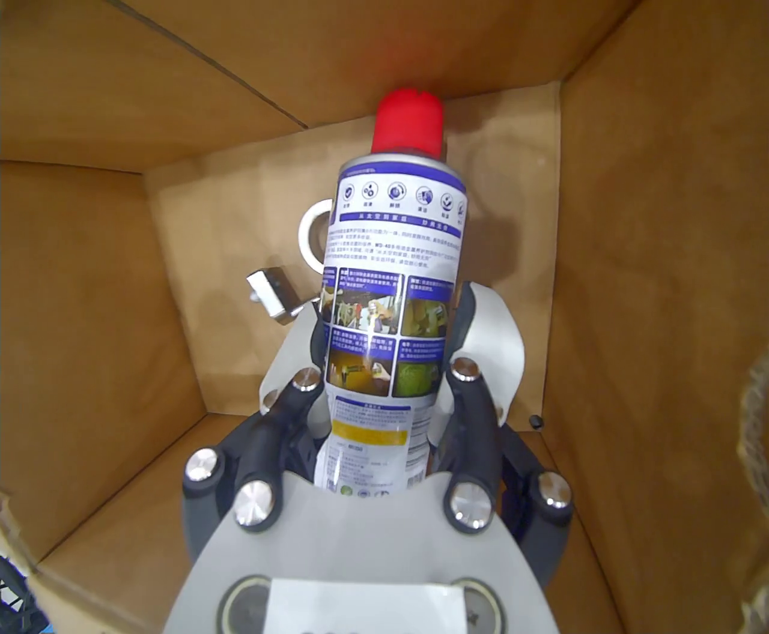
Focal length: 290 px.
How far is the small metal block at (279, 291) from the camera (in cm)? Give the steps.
Physical size ≈ 2.5 cm
Opposite edges: (261, 303), (291, 285)
Size in pixels = √((291 − 261)² + (303 − 285)²) = 35 px
Depth = focal length × physical size / size in pixels = 290 × 2.5 / 35 = 20.7 cm
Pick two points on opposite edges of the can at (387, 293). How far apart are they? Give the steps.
Physical size ≈ 5.4 cm
Opposite edges: (322, 284), (450, 302)
Size in pixels = √((450 − 322)² + (302 − 284)²) = 129 px
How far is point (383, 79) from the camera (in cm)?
13.3
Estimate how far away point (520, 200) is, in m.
0.162
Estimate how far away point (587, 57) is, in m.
0.115
